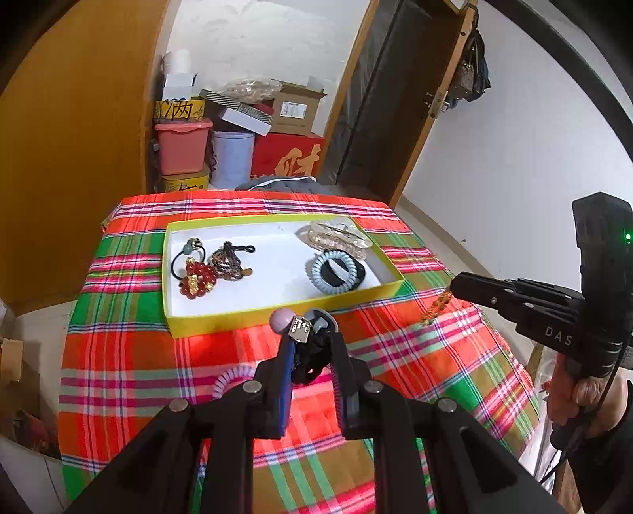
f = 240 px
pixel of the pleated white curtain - no pleated white curtain in view
